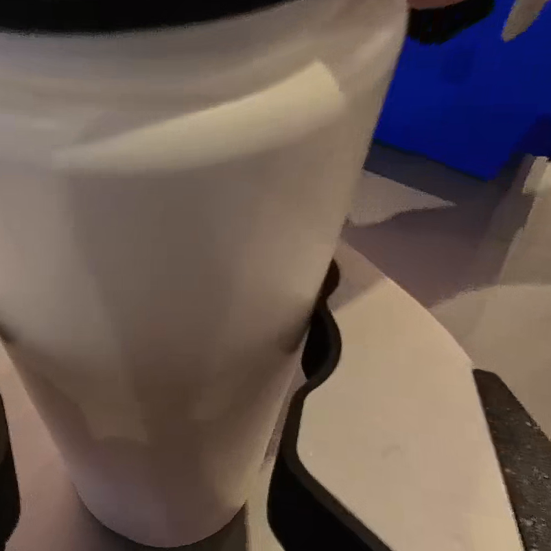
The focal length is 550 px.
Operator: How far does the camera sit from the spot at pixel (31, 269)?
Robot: I'd estimate 67 mm.
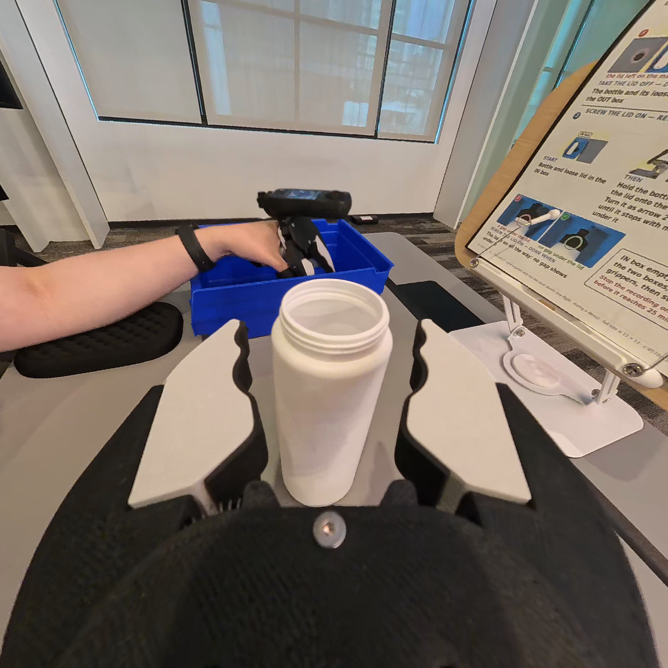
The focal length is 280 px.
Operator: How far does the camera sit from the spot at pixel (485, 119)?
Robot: I'd estimate 2635 mm.
